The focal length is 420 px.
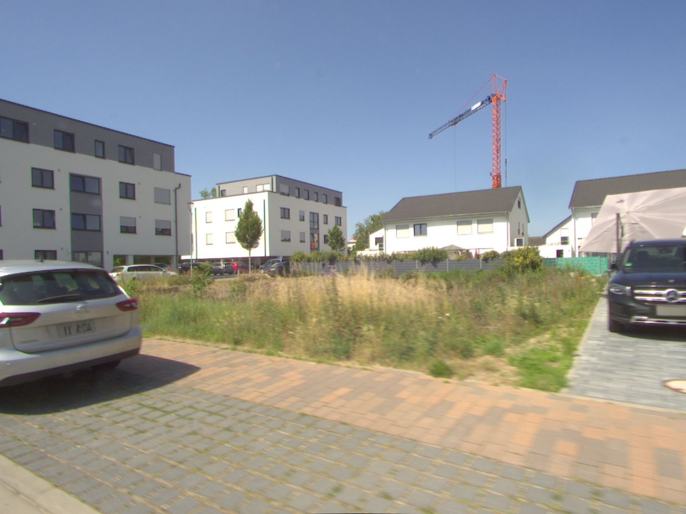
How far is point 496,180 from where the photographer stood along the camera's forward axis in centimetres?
6164

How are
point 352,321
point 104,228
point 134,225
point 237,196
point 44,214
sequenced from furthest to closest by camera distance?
point 237,196, point 134,225, point 104,228, point 44,214, point 352,321

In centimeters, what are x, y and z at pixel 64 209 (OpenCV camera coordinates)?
(-2094, -343, 3240)

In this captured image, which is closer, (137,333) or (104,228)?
(137,333)

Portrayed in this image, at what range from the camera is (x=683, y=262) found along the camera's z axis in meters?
8.23

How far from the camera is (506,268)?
94.8 feet

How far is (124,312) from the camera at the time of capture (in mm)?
5052

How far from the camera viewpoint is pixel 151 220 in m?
38.7

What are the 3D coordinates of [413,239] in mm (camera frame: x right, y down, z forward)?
(7925, -1844, 46705)

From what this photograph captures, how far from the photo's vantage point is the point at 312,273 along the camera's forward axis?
37908 millimetres

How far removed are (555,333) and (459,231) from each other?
38.2 meters

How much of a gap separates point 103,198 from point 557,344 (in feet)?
121

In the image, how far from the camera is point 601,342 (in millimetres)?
6799

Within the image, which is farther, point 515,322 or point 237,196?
point 237,196

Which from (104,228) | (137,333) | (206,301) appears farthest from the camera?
(104,228)

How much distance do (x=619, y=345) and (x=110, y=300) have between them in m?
7.25

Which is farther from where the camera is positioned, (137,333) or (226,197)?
(226,197)

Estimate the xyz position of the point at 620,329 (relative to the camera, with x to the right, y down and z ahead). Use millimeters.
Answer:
(4908, 1235, 7272)

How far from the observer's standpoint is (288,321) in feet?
24.0

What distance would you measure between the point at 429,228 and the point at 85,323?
141 ft

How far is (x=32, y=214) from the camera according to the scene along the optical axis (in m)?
30.6

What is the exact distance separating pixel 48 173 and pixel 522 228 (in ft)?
149

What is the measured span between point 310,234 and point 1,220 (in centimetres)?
3600
